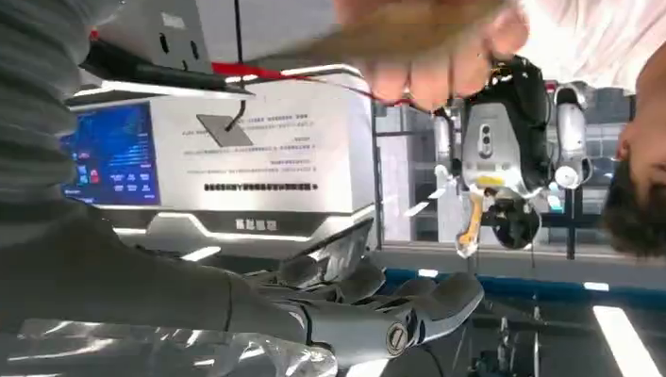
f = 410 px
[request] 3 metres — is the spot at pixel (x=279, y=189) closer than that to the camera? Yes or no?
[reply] No.
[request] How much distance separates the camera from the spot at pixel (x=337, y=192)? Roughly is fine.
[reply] 5.3 metres.
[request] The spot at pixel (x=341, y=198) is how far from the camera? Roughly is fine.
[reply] 5.3 metres.
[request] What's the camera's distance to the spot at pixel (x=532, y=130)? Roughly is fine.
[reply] 1.6 metres.
